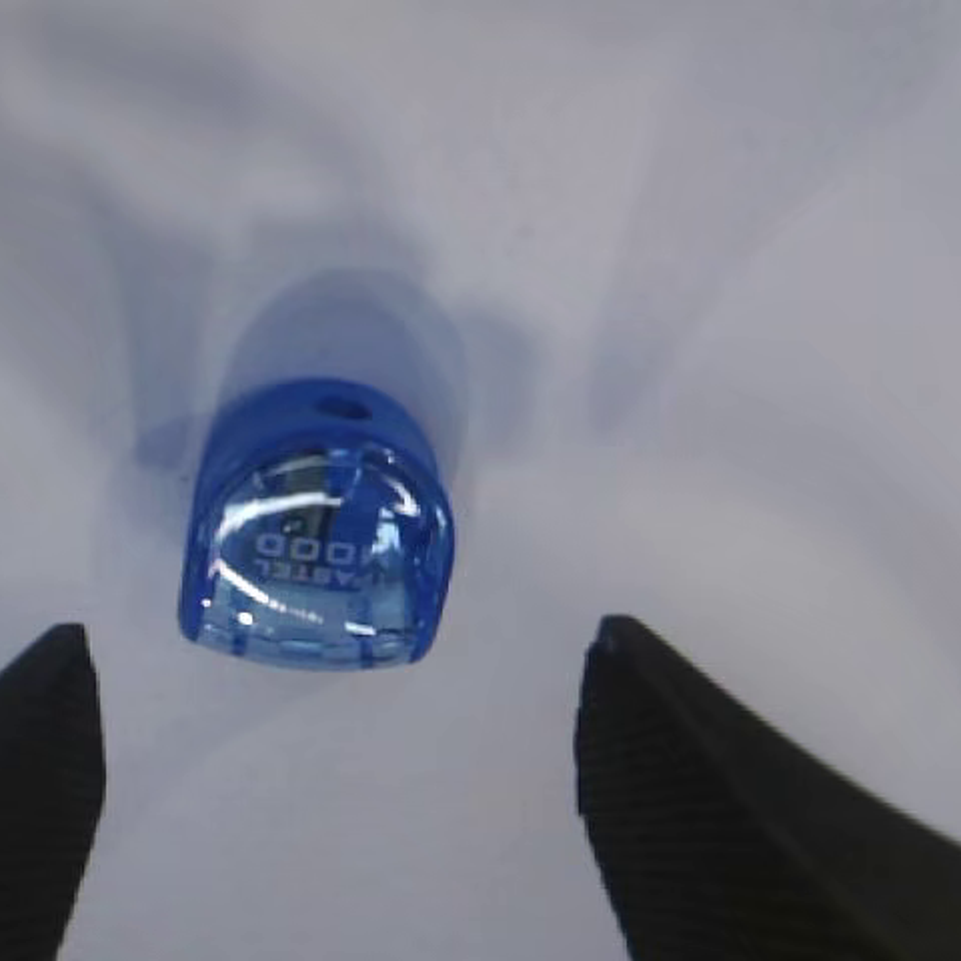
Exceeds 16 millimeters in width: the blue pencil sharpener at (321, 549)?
yes
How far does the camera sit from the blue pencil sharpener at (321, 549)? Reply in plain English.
It's roughly 130 millimeters from the lens.
